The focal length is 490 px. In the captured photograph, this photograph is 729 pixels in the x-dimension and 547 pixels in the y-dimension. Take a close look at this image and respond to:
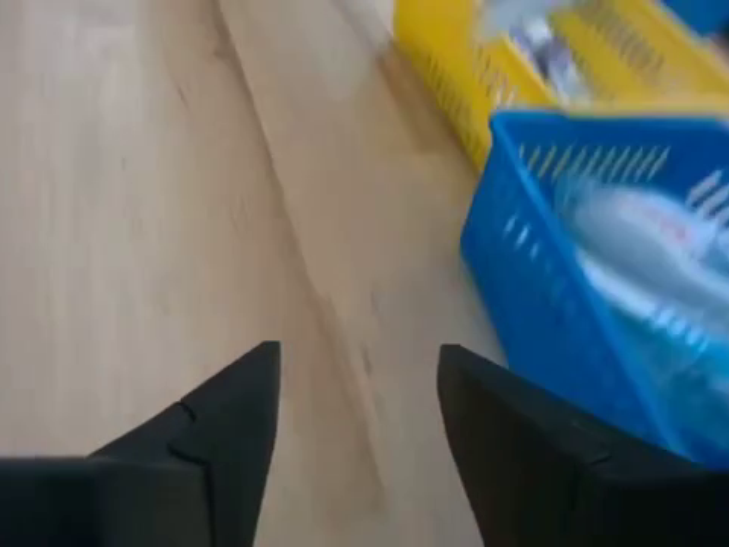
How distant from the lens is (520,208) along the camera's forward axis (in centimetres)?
16.0

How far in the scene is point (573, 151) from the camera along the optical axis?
0.187 metres

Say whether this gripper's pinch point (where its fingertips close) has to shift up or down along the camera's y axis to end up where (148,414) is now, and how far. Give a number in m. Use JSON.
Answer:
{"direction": "down", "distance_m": 0.022}

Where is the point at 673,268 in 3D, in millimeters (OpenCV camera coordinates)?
(96, -2, 162)

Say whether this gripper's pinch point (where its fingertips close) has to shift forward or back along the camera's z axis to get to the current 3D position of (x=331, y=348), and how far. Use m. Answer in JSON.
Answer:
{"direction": "forward", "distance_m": 0.058}

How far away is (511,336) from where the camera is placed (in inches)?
6.96

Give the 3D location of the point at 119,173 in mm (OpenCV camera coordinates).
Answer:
(-94, -38, 180)

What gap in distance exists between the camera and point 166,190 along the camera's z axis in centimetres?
18.3

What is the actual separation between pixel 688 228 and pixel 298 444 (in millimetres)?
142

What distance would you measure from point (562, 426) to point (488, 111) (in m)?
0.171

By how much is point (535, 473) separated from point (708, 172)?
0.628 feet

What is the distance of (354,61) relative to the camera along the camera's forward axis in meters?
0.260

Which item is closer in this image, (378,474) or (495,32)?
(378,474)

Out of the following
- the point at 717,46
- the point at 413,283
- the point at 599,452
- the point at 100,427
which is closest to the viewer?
the point at 599,452

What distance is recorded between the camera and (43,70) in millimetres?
198

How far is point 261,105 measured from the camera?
222mm

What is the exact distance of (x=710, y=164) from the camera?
20.7 cm

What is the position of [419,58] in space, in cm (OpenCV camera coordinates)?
(2.8, -11.0, 25.6)

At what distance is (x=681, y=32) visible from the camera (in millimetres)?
241

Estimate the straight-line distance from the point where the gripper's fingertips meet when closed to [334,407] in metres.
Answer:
0.054

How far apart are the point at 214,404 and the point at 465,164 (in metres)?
0.195

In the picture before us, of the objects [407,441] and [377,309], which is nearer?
[407,441]

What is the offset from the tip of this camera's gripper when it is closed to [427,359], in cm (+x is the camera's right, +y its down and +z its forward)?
(2.1, 1.1, 6.6)

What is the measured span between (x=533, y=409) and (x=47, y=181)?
0.584ft

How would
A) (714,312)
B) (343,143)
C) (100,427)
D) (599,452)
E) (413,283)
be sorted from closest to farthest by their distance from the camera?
(599,452) < (100,427) < (714,312) < (413,283) < (343,143)

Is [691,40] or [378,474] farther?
[691,40]

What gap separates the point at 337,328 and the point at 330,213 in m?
0.051
